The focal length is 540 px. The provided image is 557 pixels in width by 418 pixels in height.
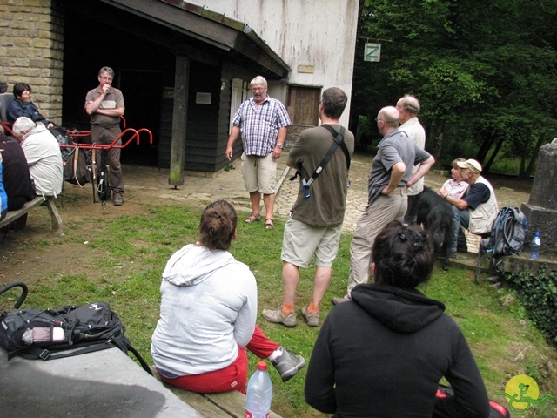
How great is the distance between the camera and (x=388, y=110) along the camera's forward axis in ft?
14.6

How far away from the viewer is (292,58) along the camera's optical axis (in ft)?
59.7

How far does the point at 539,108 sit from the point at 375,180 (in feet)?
52.3

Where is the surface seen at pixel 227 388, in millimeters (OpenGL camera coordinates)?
(-252, -891, -2664)

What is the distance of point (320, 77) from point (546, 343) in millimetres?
14133

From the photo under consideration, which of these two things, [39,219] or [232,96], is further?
[232,96]

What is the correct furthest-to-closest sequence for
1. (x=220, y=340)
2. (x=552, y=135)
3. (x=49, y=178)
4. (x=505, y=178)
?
(x=505, y=178), (x=552, y=135), (x=49, y=178), (x=220, y=340)

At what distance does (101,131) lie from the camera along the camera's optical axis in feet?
24.2

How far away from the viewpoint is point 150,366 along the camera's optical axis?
3104 millimetres

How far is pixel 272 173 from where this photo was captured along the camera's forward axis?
7.11 m

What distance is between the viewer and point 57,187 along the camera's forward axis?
5863 mm

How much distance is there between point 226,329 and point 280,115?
473 cm

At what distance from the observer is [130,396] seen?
2305mm

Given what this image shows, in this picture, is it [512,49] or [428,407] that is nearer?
[428,407]

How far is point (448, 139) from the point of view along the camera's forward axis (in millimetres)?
28141

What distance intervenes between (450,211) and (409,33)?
49.8 ft

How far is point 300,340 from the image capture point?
13.4 feet

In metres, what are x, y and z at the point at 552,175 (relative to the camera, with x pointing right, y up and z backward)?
(3.20, 0.39, -6.29)

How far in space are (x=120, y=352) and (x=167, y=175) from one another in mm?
8163

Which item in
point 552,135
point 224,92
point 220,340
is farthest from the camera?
point 552,135

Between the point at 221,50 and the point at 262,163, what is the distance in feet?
9.27

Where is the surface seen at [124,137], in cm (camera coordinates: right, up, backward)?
(-361, 169, -1264)

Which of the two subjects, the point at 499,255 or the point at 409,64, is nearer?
the point at 499,255
